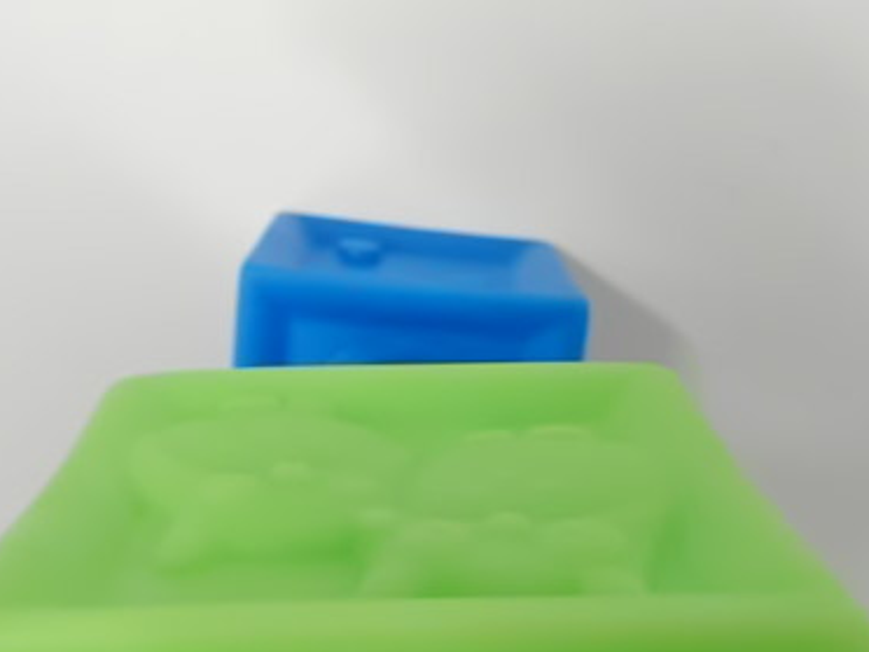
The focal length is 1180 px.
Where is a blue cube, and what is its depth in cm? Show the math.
Pixel: (335, 293)
Edges: (241, 289), (580, 289)
Size in pixels = 580 - 241 = 339 px
Physical size ≈ 5.3 cm
Depth = focal length × physical size / size in pixels = 1180 × 5.3 / 339 = 18.4 cm
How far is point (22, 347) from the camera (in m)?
0.234
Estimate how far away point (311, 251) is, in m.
0.196
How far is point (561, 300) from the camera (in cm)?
18.0
